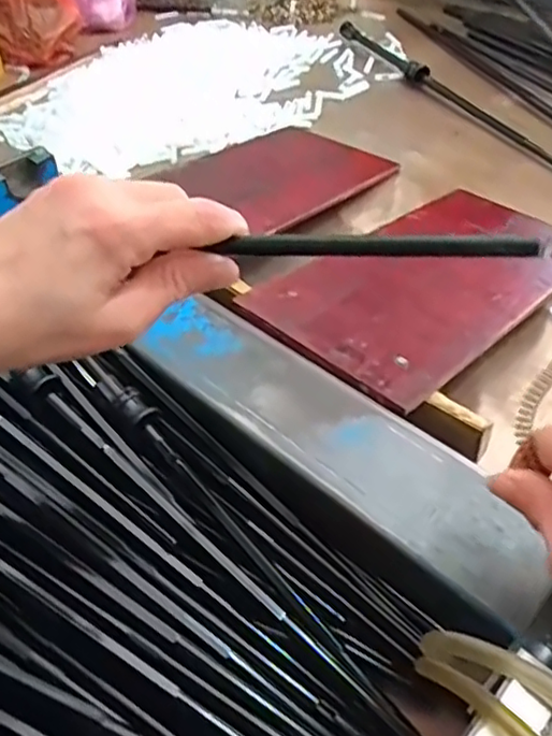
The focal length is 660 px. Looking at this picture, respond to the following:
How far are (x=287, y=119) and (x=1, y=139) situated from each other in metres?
0.388

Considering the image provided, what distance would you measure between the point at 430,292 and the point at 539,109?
0.442 meters

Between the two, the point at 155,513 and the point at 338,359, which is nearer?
the point at 155,513

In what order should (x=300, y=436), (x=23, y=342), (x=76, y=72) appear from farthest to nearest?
(x=76, y=72) → (x=300, y=436) → (x=23, y=342)

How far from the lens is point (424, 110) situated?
33.87 inches

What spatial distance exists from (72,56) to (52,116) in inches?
8.29

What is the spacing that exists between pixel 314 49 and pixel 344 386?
722mm

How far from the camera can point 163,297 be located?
0.903ft

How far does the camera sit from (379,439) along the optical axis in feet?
1.412

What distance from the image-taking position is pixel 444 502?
398mm

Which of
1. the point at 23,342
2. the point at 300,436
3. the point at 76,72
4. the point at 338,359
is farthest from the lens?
the point at 76,72

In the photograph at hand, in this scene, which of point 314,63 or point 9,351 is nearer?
point 9,351

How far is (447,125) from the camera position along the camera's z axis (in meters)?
0.839

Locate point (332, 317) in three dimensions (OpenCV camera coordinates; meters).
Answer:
(0.045, -0.041, 0.529)

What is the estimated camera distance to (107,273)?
9.81 inches

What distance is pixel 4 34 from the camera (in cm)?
94.7

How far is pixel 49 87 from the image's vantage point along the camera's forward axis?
36.42 inches

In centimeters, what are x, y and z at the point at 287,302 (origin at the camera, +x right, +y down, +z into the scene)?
(0.9, -5.4, 53.9)

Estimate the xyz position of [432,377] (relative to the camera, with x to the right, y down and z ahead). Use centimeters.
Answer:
(11.2, 0.6, 48.4)

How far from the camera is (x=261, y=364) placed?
469 mm

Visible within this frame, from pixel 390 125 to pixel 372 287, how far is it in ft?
1.269

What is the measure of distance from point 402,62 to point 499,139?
0.203 m

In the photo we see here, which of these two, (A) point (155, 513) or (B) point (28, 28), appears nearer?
(A) point (155, 513)
